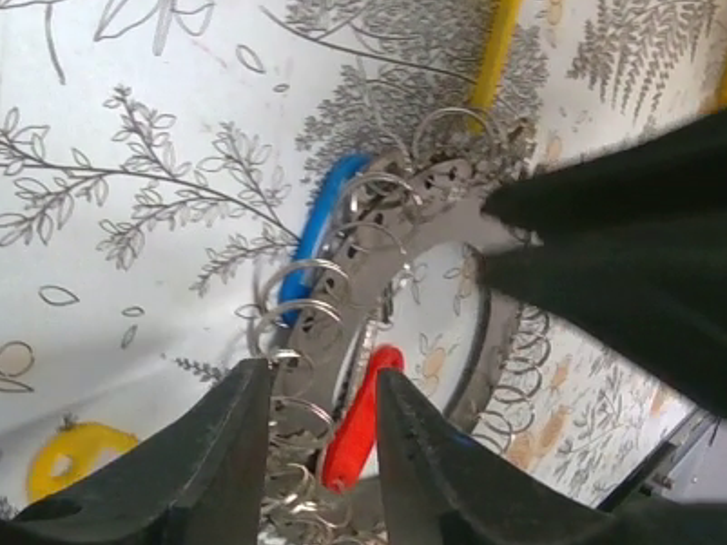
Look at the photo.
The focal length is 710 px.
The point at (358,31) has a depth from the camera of 17 centimeters.
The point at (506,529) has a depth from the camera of 7 centimeters.
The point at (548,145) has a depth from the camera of 27 centimeters.
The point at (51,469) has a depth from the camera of 14 centimeters.
